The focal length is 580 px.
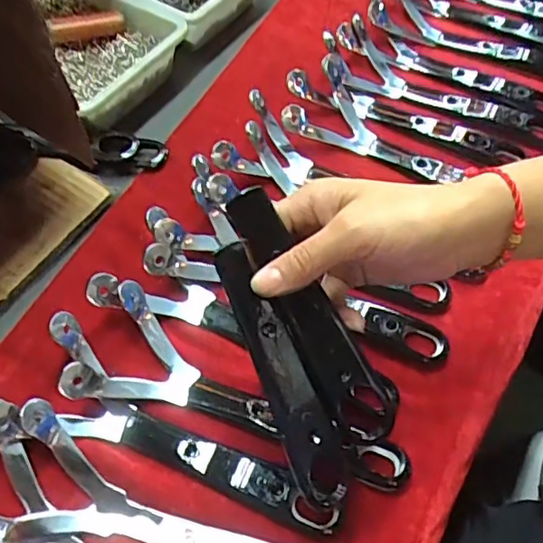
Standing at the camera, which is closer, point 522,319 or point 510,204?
point 510,204

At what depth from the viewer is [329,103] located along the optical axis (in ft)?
1.760

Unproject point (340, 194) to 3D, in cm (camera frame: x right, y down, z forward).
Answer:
(3.5, -3.9, 29.2)

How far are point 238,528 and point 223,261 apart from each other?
16.8cm

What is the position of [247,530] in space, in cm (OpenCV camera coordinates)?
(-1.4, 15.6, 34.6)

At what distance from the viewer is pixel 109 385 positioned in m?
0.384

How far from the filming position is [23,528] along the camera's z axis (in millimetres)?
342

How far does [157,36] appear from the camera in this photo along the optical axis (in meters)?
0.573

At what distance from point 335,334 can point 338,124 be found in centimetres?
27.8

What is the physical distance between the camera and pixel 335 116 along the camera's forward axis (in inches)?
20.77

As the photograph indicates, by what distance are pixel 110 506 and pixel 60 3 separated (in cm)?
48.0

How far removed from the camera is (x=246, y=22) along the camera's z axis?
65.8 centimetres

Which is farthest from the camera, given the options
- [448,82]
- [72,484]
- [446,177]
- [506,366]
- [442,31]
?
[442,31]

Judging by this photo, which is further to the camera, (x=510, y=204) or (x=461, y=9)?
(x=461, y=9)

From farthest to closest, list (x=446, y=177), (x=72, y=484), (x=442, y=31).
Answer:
(x=442, y=31), (x=446, y=177), (x=72, y=484)

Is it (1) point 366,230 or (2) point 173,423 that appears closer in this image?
(1) point 366,230

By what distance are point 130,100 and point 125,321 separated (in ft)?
0.765

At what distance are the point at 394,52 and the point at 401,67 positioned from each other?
0.031m

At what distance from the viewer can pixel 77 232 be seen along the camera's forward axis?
463mm

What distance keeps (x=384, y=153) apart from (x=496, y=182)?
0.216 metres

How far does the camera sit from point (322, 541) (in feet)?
1.131

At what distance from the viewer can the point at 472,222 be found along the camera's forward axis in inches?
11.36

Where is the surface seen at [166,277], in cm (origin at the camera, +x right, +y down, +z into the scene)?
(-7.8, 0.4, 42.6)
